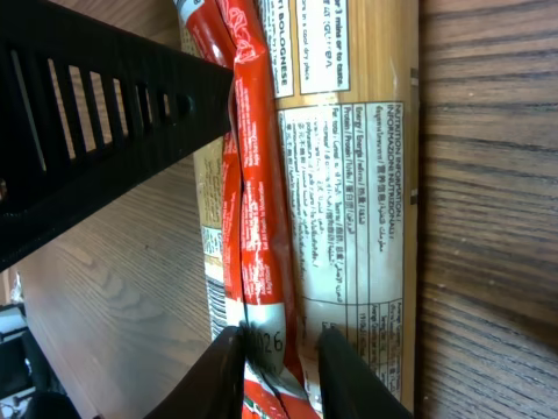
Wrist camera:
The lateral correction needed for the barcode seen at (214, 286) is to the left.
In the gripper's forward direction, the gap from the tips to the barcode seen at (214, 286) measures 4.2 centimeters.
